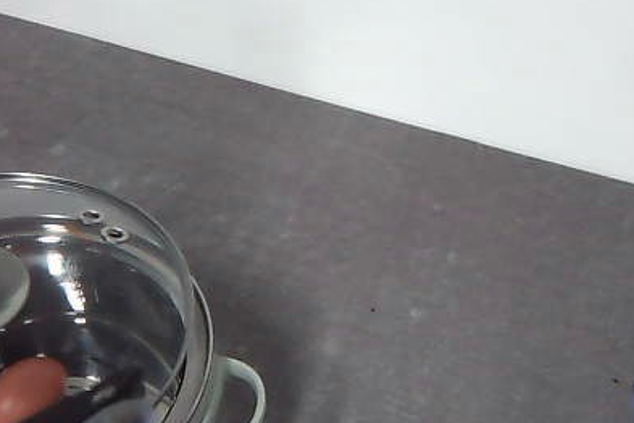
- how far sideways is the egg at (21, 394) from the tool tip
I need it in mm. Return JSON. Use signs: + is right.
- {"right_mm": -213}
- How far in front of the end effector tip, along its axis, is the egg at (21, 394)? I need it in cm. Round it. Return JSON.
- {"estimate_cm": 25}
